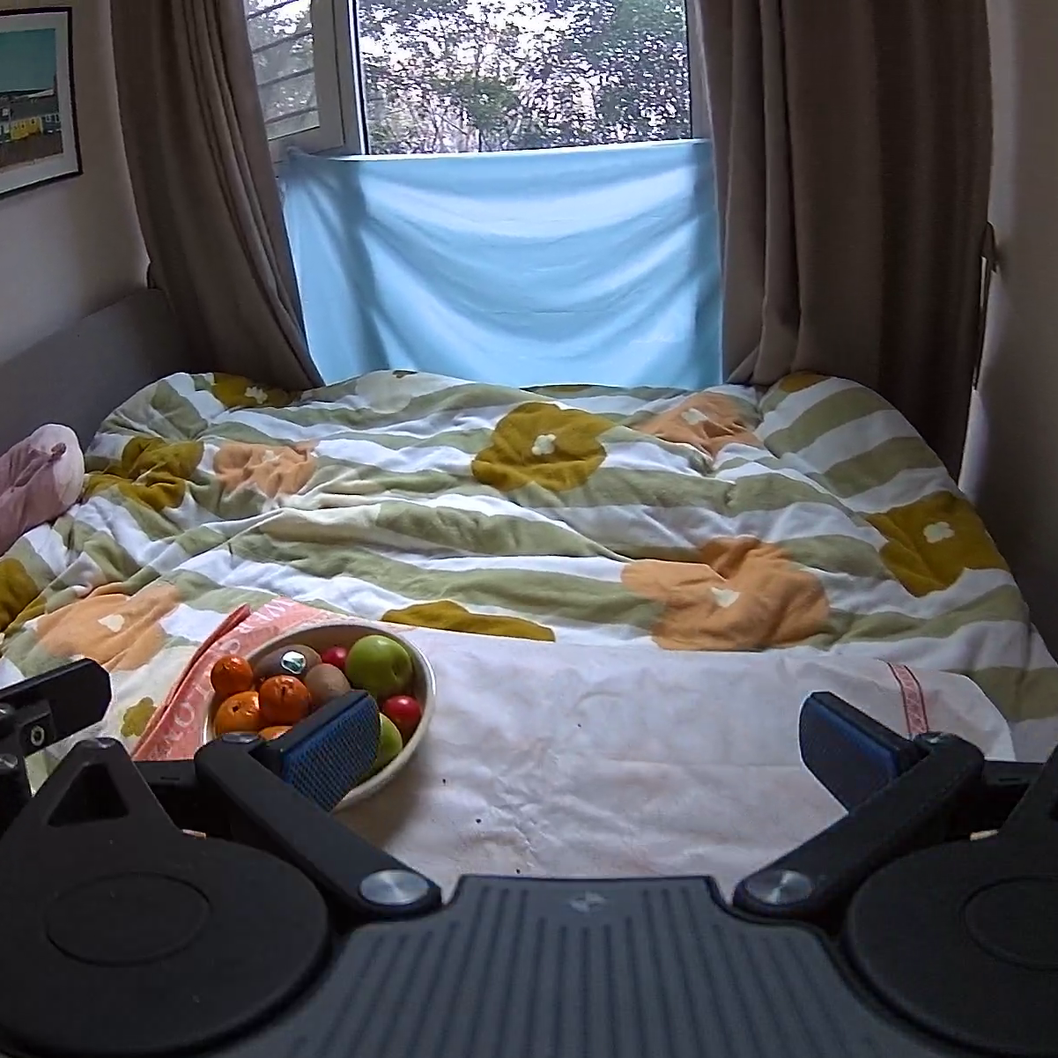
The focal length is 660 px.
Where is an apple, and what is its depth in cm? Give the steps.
Pixel: (376, 666)
Edges: (350, 648), (408, 684)
Size in the image = √((408 − 350)² + (684 − 648)²) = 68 px
Real size ≈ 5.4 cm
Distance = focal length × real size / size in the image = 660 × 5.4 / 68 = 52.4 cm
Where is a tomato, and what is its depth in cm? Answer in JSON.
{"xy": [283, 693], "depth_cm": 43.6}
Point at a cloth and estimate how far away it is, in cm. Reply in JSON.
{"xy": [850, 113], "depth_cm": 100.6}
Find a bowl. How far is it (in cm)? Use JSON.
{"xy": [342, 633], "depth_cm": 54.4}
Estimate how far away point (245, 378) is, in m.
1.627
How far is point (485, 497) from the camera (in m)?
1.102
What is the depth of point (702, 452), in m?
1.171
